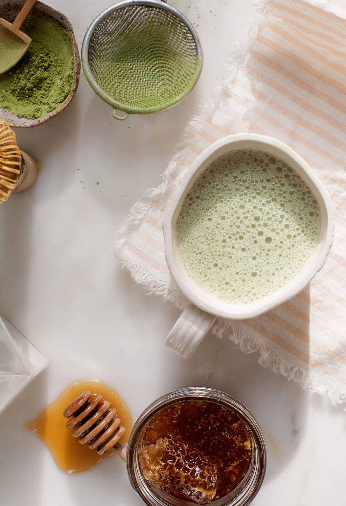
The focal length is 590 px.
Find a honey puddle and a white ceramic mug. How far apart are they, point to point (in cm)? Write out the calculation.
Honey puddle: pixel (63, 435), depth: about 41.8 cm
White ceramic mug: pixel (206, 300), depth: about 33.8 cm
Gap across the image: about 14.1 cm
Depth gap = 41.8 - 33.8 = 8.0 cm
Distance = sqrt(gap across the image^2 + depth gap^2) = sqrt(14.1^2 + 8.0^2) = 16.2 cm
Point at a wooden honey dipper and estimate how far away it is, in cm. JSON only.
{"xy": [95, 423], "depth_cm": 39.3}
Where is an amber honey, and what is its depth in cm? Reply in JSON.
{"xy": [196, 451], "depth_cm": 38.4}
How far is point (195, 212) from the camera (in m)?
0.352
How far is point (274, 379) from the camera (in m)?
0.406
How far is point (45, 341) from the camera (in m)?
0.420
